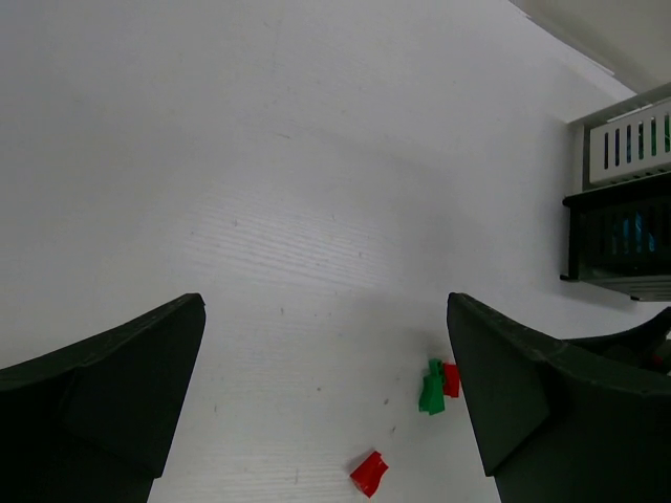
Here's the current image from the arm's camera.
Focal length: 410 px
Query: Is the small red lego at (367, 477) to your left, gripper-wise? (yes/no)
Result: No.
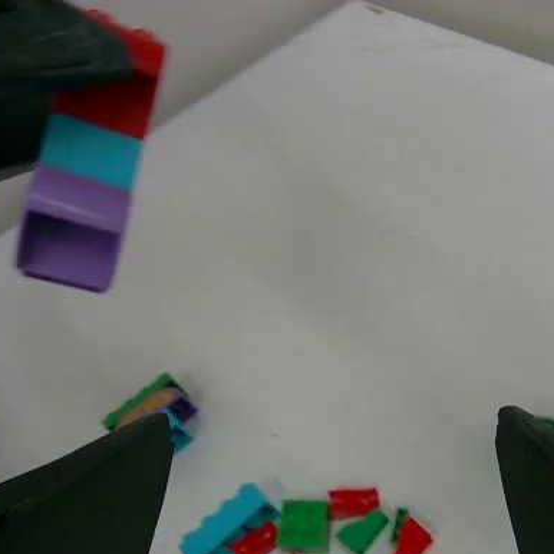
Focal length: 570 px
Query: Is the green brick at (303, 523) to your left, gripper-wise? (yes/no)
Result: Yes.
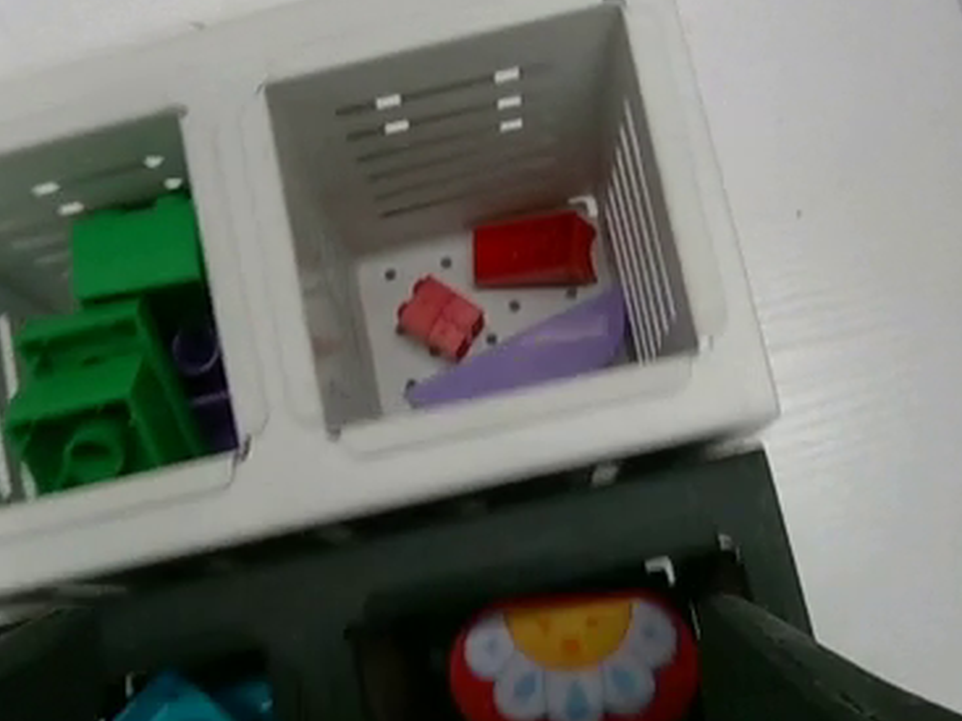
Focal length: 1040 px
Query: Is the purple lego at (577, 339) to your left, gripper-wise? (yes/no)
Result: No.
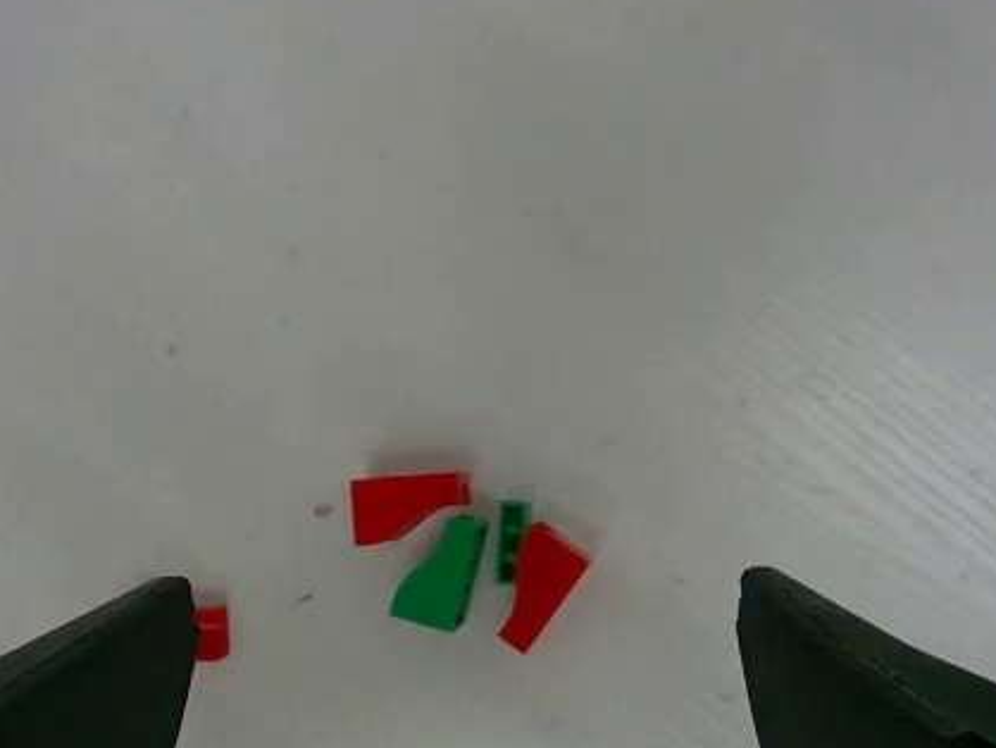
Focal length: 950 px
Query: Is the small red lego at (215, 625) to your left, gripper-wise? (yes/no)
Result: Yes.
